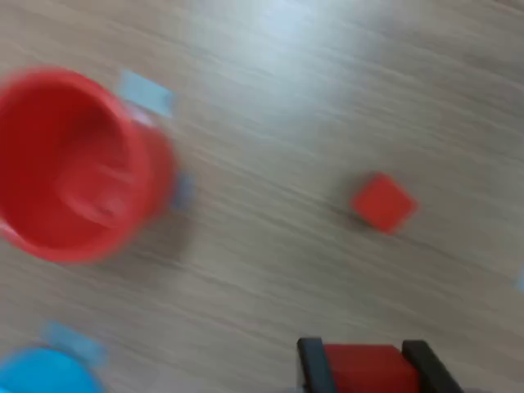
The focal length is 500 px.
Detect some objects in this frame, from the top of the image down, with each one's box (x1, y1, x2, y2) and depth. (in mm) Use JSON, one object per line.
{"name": "red cup", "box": [0, 69, 177, 264], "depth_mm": 322}
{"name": "blue tape piece", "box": [117, 70, 174, 118], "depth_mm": 318}
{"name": "blue tape piece", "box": [171, 171, 192, 210], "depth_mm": 321}
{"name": "blue tape piece", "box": [43, 322, 107, 366], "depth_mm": 347}

